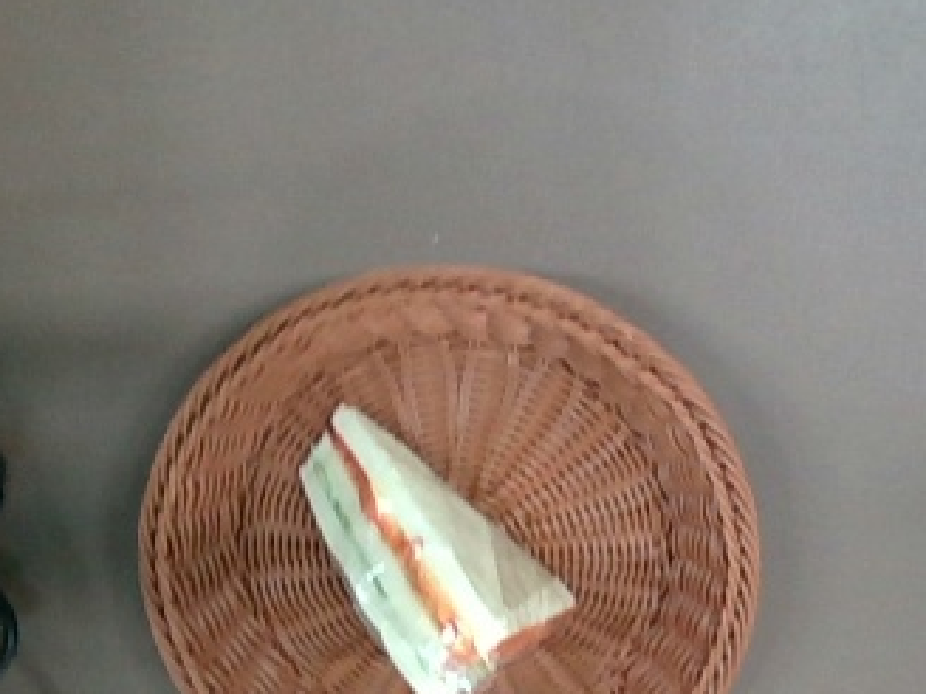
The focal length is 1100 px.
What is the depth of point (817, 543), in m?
0.572
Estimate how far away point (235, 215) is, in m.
0.520
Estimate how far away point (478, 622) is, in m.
0.450
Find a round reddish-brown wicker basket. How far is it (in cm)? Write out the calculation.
Pixel: (554, 413)
Edges: (142, 554), (758, 554)
Apparent size = 758 − 142 = 616 px
Actual size ≈ 28.9 cm
Distance from the camera = focal length × actual size ÷ apparent size = 1100 × 28.9 ÷ 616 = 51.6 cm
